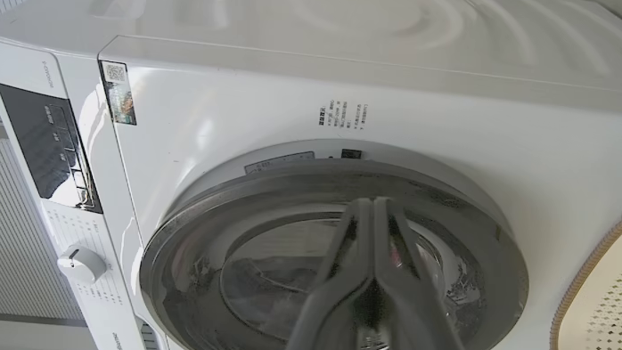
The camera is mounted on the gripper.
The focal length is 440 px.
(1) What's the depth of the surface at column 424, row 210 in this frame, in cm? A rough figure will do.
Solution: 43
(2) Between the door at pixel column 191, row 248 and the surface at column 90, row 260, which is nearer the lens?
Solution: door at pixel column 191, row 248
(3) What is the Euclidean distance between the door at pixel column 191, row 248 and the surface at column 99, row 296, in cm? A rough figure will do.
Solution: 21
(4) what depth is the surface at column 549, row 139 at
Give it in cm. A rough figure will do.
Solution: 42
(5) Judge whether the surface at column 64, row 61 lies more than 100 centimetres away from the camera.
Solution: no
